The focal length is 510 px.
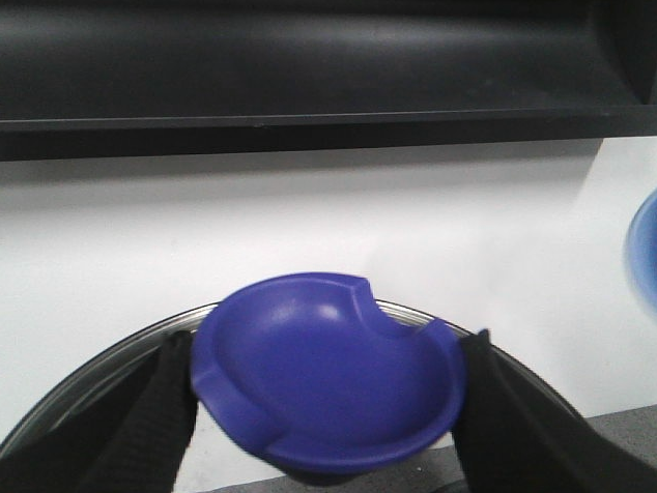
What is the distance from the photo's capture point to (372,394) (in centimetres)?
11.1

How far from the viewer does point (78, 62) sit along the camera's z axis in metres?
0.287

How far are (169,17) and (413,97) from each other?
16.0 centimetres

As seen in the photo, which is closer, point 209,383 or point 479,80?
point 209,383

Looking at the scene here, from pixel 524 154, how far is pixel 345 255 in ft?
0.567

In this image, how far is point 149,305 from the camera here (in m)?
0.388

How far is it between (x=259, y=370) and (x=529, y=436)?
0.058 meters

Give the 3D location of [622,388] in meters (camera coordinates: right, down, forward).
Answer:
(0.302, 0.146, 0.537)

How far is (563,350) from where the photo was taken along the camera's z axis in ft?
1.642

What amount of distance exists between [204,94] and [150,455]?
0.255 m

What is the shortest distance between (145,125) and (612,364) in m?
0.491

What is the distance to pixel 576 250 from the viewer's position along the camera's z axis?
46.8 cm

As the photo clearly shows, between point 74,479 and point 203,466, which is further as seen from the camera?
point 203,466

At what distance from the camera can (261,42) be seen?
31.8 centimetres

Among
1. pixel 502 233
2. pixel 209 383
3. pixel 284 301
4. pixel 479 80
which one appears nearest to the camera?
pixel 209 383

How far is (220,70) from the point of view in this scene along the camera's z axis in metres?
0.307

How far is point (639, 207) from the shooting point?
0.471 metres

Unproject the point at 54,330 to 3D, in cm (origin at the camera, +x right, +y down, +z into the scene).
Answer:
(-19.9, 6.1, 37.7)

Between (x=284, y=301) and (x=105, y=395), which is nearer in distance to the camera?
(x=105, y=395)

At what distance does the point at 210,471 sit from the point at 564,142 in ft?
1.353

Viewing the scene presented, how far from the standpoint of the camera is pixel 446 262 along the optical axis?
440mm

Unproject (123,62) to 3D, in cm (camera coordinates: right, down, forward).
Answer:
(-11.8, -10.6, 29.3)

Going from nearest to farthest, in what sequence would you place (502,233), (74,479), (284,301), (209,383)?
(74,479) < (209,383) < (284,301) < (502,233)
